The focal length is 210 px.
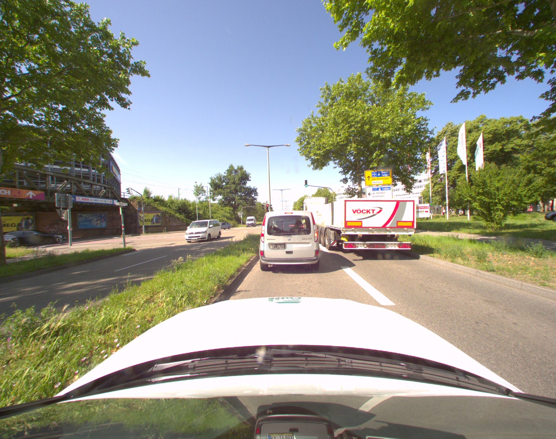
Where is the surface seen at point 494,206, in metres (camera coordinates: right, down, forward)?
(15.30, -0.81, 14.94)

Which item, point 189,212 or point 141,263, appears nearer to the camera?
point 141,263

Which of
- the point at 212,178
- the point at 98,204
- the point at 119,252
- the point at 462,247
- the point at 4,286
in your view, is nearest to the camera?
the point at 4,286

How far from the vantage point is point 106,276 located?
670 centimetres

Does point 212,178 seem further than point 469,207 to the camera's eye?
Yes

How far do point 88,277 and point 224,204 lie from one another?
67.8m

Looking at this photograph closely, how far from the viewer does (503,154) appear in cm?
3977

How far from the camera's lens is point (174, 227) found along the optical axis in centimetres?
4170

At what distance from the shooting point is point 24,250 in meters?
14.2

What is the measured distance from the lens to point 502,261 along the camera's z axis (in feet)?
19.3

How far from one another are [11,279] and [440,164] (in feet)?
133

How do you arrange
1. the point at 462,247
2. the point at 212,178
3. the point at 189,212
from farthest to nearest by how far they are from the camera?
the point at 212,178
the point at 189,212
the point at 462,247

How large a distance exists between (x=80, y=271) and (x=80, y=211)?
3720 centimetres

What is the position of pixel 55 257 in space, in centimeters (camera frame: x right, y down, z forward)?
(-1037, 179, 951)

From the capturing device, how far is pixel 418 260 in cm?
717

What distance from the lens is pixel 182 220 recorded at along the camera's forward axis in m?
42.9

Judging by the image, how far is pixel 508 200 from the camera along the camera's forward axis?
576 inches

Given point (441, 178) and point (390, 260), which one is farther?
point (441, 178)

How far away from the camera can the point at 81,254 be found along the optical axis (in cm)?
1096

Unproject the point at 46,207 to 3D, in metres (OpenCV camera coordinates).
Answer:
(-37.02, -1.70, 32.67)

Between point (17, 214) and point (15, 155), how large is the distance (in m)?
33.6

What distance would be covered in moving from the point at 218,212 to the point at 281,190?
785 inches

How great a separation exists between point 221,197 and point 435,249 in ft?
242
